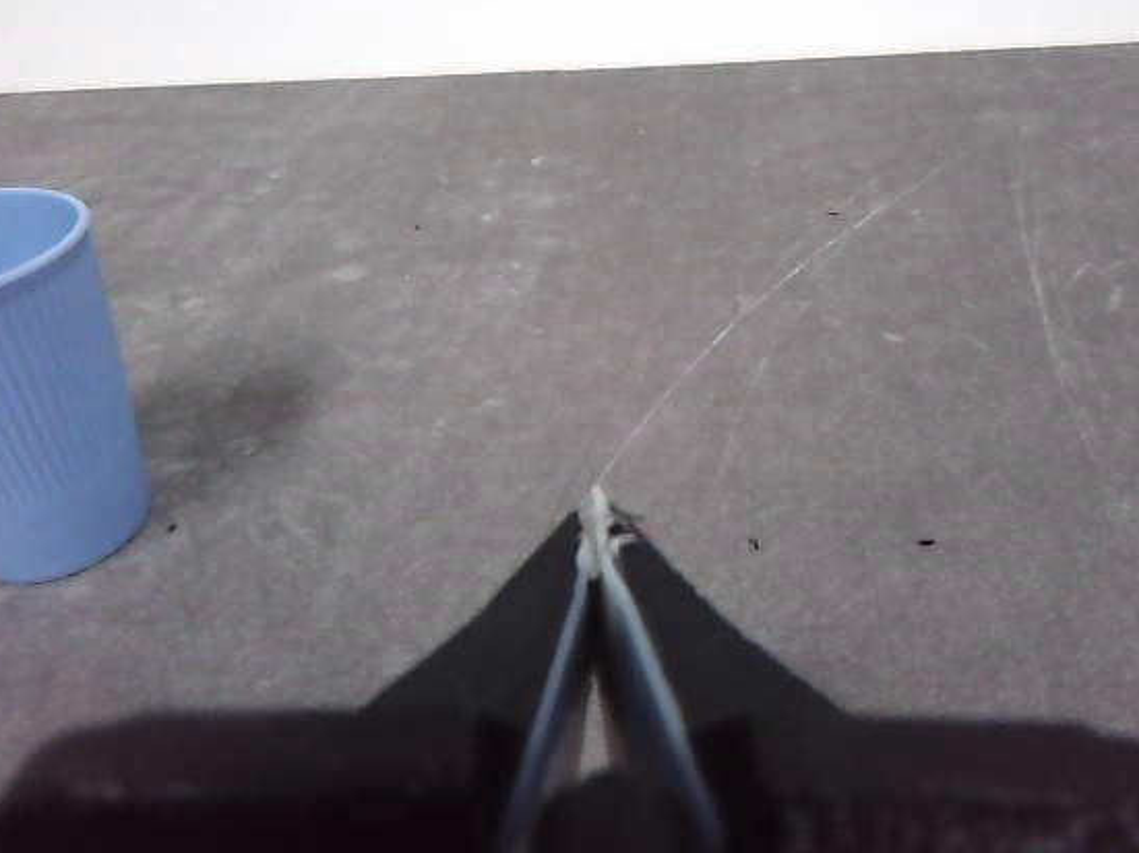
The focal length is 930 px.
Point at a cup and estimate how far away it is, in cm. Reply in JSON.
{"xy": [32, 465], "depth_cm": 27.2}
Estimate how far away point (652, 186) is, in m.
0.54
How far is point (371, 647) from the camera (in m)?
0.27
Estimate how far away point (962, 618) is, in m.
0.27
